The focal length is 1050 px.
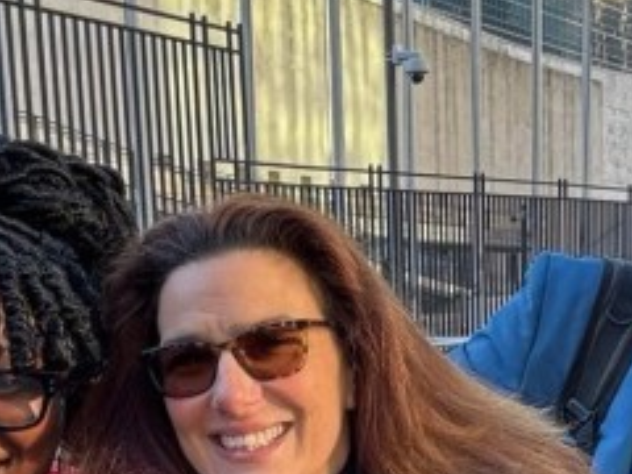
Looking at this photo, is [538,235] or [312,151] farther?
[312,151]

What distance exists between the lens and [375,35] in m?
25.8

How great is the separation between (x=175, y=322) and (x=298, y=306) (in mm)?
207

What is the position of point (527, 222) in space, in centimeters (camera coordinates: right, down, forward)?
(262, -17, 1286)

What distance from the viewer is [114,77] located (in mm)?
8834

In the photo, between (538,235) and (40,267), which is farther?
(538,235)

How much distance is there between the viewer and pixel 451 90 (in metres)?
26.7

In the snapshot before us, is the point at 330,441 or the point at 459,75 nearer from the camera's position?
the point at 330,441

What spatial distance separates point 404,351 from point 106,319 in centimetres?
52

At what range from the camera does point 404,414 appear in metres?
1.80

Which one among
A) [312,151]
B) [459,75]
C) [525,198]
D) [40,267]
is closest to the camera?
[40,267]

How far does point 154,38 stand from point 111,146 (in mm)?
982

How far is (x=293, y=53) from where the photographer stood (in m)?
22.0

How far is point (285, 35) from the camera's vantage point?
21.8 meters

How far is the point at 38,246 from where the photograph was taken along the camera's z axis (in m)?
1.70

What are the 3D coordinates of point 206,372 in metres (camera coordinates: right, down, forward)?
(-0.18, 0.22, 1.70)

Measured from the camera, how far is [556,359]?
7.10 ft

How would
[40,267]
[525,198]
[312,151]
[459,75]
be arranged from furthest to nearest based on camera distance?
[459,75] → [312,151] → [525,198] → [40,267]

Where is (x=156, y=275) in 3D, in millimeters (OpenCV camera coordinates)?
(-270, 67, 1798)

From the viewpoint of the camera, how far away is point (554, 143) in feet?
102

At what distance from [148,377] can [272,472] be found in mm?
274

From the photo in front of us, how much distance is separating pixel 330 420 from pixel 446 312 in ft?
32.3

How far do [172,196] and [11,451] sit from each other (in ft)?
24.9
